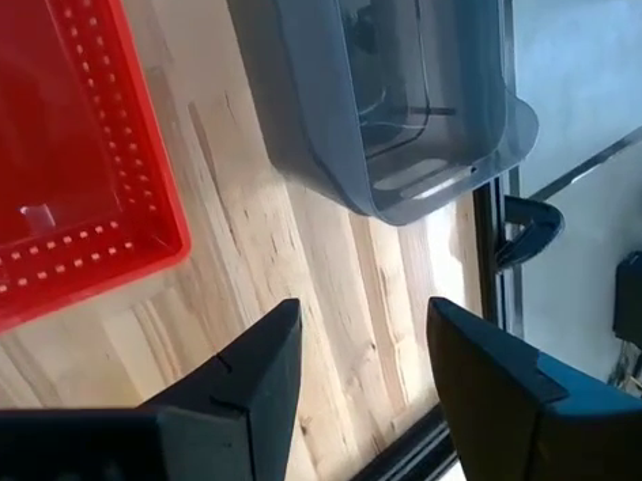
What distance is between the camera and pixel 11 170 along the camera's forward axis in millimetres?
209

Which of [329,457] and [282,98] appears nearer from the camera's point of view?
[282,98]

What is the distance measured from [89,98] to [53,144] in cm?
2.8

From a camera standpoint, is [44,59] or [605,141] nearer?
[44,59]

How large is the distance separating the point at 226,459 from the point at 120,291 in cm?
23.1

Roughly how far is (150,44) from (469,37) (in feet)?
0.658

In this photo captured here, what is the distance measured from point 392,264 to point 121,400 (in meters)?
0.230

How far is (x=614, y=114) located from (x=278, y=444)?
9.079 feet

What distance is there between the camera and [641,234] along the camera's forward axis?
2828 millimetres

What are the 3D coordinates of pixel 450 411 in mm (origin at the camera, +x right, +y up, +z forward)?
(27, -35, 90)

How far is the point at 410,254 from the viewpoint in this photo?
0.394m

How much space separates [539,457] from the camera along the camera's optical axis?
60 millimetres

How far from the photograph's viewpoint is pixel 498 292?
1.484 feet

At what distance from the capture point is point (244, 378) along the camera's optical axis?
0.065 meters

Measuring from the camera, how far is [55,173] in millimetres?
218

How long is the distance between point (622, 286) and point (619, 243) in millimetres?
316

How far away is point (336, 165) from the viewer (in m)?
0.208

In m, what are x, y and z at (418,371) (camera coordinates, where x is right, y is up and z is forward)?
(0.098, -0.132, 0.442)

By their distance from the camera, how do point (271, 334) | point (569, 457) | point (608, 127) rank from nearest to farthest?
point (569, 457) → point (271, 334) → point (608, 127)

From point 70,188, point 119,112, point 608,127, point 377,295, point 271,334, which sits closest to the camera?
point 271,334

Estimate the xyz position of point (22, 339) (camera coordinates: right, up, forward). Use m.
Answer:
(-0.155, -0.051, 0.230)

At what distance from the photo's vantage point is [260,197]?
0.292 meters

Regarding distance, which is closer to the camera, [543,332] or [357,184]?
[357,184]
